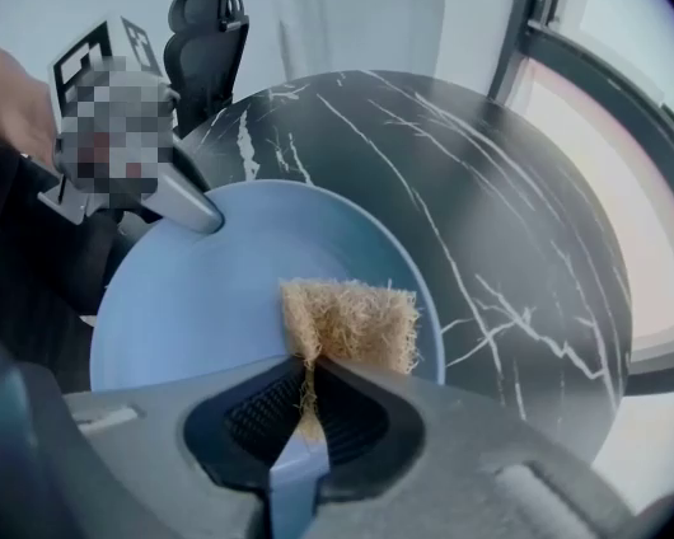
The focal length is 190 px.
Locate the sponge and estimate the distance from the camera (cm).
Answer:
[350, 324], 11.0 cm

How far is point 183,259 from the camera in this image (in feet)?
0.456

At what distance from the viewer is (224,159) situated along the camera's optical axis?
0.680 feet

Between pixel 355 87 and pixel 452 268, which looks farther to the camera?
pixel 355 87

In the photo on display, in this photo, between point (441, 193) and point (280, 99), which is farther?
point (280, 99)

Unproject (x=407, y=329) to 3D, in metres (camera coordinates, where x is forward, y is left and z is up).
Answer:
(0.106, -0.040, -0.034)

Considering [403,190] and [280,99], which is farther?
[280,99]

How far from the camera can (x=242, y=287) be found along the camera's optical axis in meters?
0.134

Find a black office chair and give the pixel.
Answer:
[207,27]

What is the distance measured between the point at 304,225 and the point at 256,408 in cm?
11.9

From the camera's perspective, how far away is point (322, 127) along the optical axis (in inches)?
8.70

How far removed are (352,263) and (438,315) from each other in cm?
7.0

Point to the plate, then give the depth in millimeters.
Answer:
[210,300], 131 millimeters

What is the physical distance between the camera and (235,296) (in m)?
0.132

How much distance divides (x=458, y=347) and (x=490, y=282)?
2.33 inches

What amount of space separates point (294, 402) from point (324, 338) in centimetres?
4.0

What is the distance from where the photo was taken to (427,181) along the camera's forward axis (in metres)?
0.175

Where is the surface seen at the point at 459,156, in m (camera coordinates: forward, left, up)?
(0.191, -0.150, 0.131)

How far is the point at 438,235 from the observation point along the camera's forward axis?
0.151m

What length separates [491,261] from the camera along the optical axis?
0.142 m
